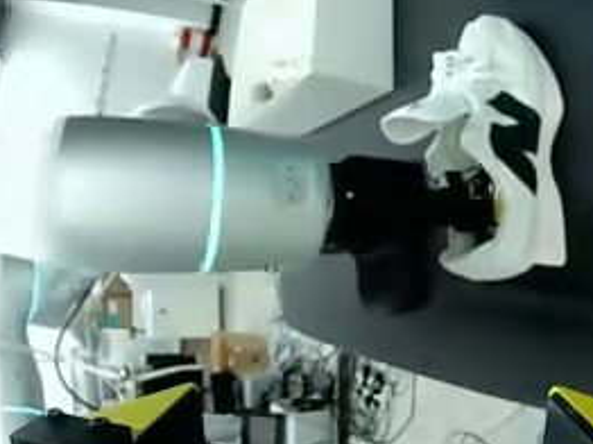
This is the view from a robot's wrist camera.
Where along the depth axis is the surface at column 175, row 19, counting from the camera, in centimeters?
494.6 centimeters
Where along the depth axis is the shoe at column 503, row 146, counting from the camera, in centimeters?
40.0 centimeters
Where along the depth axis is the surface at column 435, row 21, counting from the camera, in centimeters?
61.1 centimeters
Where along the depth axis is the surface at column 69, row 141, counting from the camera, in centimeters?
25.4 centimeters
